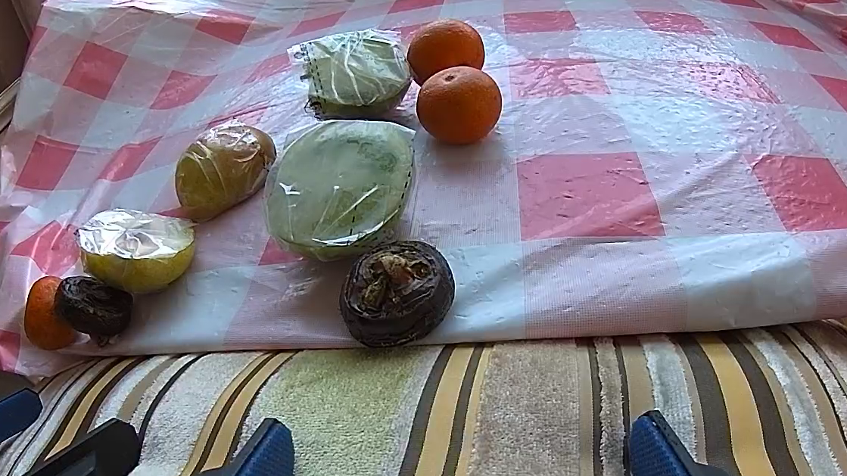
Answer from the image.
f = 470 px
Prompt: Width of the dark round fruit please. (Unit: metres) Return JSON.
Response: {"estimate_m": 0.039}

